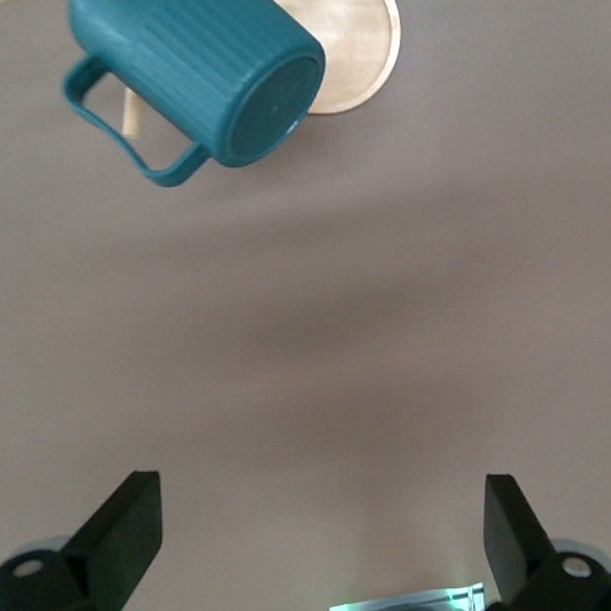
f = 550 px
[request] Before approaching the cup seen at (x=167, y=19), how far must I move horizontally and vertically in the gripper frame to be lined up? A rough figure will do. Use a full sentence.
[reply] Aligning the claw with the cup seen at (x=167, y=19) in the tool frame takes 0.07 m left and 0.17 m up.
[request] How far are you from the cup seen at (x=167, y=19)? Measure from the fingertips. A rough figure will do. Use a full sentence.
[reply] The gap from the gripper tips to the cup seen at (x=167, y=19) is around 0.20 m.
